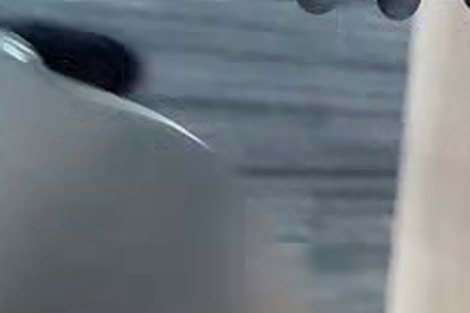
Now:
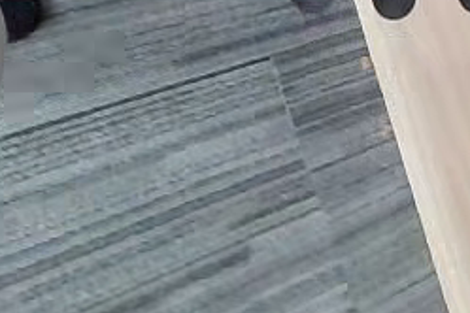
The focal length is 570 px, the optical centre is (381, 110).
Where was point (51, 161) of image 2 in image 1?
hidden
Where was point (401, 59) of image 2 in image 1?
[416, 237]
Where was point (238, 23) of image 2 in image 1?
[291, 152]
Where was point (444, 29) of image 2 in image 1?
[464, 222]
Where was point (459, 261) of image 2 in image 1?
out of view
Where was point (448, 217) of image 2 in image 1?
out of view
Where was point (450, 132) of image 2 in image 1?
out of view
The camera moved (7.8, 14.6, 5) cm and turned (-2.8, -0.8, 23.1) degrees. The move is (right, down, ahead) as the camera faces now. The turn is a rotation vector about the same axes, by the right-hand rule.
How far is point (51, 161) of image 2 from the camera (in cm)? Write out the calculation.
Match in image 1: hidden, so can't triangulate
Estimated depth ~ 53.5 cm
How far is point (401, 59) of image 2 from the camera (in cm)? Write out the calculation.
Match in image 1: (416, 237)
Lens distortion: small
With the camera's turn undone = (416, 237) rotated by (2.8, 0.8, -23.1) degrees = (465, 184)
Disparity in y = 184 - 59 = 125 px
Pixels from centre = 184 - 110 = 74 px
Depth = (focal length * move down - pixels from centre * move ahead) / disparity = (570 * 14.6 - 74 * 5) / 125 = (8322 - 370) / 125 = 7952 / 125 = 63.6 cm
